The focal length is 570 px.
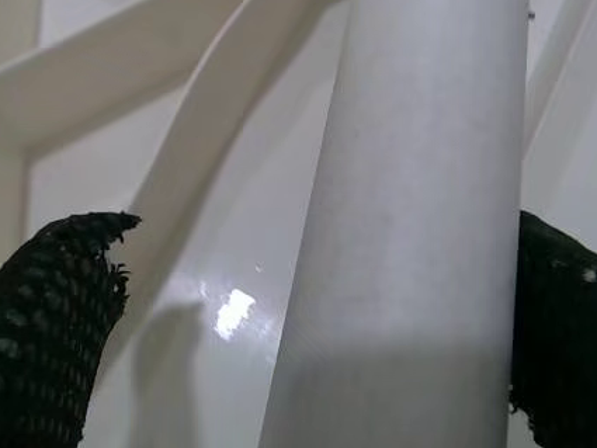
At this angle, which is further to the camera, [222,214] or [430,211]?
[222,214]

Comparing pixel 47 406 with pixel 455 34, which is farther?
pixel 455 34

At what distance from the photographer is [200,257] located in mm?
134

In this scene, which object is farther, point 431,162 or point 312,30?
point 312,30

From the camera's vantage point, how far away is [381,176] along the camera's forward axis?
3.15 inches

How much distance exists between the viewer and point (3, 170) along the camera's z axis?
139 millimetres

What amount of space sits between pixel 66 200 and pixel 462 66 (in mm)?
105

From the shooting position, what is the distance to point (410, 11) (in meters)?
0.092

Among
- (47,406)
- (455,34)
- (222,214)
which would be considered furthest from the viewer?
(222,214)

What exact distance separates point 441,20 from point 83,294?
0.069 m

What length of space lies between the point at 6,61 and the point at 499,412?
147 mm

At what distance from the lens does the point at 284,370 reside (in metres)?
0.078

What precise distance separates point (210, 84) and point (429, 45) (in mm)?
63

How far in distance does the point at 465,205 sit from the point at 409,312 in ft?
0.054

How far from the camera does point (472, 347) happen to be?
0.076 meters

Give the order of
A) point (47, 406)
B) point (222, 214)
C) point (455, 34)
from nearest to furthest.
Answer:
1. point (47, 406)
2. point (455, 34)
3. point (222, 214)

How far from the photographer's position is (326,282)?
0.078 metres

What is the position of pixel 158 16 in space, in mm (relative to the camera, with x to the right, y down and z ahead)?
(-35, -52, 138)

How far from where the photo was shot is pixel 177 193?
13.6 cm

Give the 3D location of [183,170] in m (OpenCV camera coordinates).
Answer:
(-0.028, -0.013, 0.136)

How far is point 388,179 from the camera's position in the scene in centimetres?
7.9

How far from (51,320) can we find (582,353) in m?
0.065

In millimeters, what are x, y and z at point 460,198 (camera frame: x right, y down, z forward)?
(21, -3, 78)
